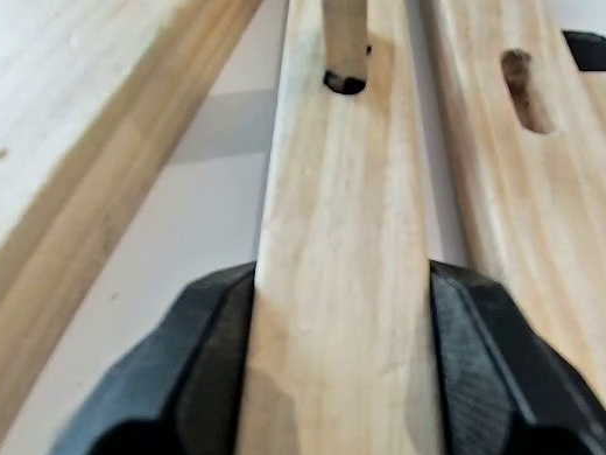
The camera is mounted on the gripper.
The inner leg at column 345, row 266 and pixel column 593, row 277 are 6.1 cm apart.
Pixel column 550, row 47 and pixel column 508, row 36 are 1.5 cm apart.
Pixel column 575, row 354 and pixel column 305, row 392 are 6.1 cm apart.
